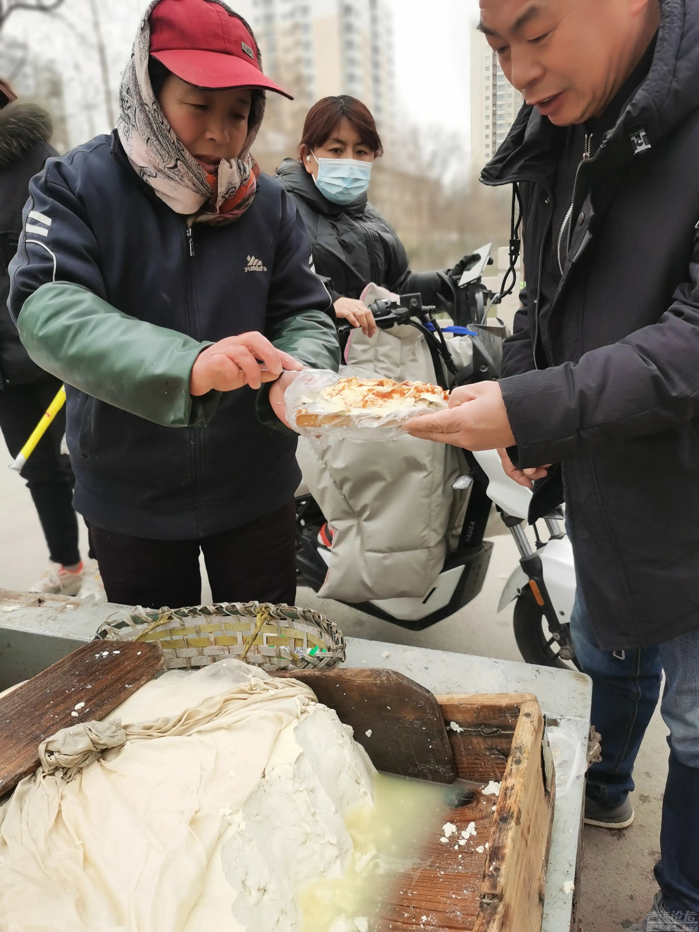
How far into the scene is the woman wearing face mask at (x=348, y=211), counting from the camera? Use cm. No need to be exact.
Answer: 227
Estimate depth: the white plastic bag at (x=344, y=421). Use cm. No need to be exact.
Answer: 132
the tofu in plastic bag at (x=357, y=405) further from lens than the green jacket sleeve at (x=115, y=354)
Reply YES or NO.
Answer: YES.
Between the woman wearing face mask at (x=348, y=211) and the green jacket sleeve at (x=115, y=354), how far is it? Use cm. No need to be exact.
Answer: 128
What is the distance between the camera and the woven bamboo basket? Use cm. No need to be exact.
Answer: 132
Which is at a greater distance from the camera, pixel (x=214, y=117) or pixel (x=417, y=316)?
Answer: pixel (x=417, y=316)
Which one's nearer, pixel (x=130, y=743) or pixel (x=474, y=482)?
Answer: pixel (x=130, y=743)
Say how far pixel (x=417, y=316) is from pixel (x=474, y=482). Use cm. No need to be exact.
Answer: 40
